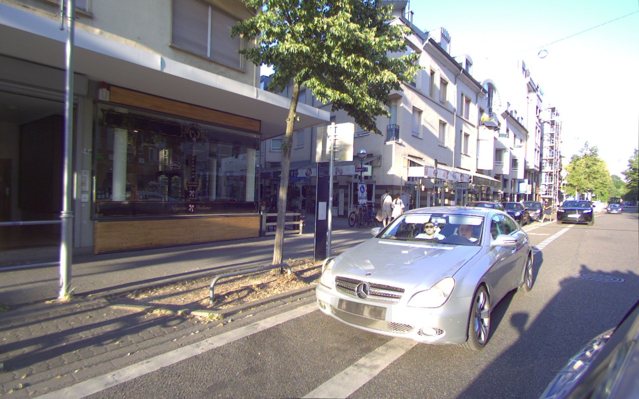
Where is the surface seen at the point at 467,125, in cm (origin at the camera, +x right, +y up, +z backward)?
(1183, 523, -2569)

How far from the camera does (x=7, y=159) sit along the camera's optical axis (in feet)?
34.2

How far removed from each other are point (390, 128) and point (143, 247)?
13.9 m

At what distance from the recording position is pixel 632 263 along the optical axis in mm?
7694

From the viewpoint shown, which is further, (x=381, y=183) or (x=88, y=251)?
(x=381, y=183)

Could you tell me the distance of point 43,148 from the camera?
363 inches

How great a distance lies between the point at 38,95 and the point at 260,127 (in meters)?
5.51

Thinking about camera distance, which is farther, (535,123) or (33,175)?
(535,123)

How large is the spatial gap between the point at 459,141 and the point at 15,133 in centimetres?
2457

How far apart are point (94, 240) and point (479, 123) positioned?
2877 centimetres

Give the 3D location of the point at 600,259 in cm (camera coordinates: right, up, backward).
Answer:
(708, -152, -821)

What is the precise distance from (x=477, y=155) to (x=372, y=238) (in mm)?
26298

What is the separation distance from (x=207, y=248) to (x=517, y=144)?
1686 inches

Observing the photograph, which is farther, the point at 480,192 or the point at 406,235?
the point at 480,192

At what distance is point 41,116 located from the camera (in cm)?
903

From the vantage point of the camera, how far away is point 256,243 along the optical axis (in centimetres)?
936

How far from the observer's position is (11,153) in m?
10.3

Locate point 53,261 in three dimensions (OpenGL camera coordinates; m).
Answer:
(-5.02, -1.22, -6.33)

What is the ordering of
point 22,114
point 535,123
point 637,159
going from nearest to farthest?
point 22,114, point 535,123, point 637,159

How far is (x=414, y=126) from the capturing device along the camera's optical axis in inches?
765

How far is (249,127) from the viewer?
10192 mm

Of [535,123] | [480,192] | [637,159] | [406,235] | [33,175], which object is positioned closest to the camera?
[406,235]

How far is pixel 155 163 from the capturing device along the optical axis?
57.3 feet
